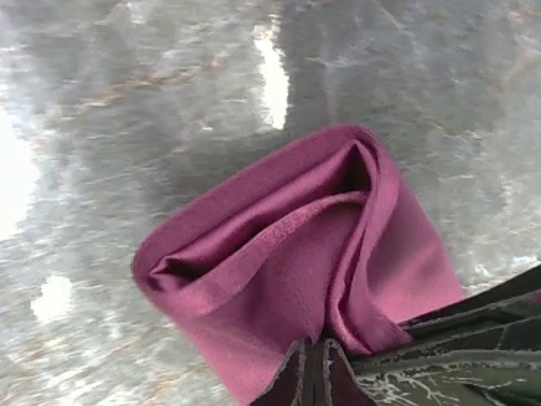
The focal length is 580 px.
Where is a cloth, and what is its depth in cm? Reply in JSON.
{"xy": [315, 243], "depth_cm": 14.7}
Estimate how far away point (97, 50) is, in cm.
14.3
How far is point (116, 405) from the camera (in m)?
0.193
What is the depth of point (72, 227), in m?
0.161
